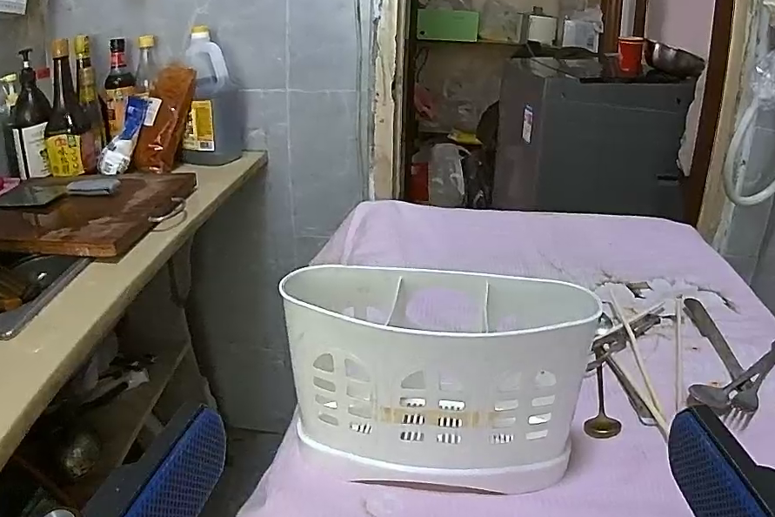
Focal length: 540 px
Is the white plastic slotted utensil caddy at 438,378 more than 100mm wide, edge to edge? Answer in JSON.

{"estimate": true}

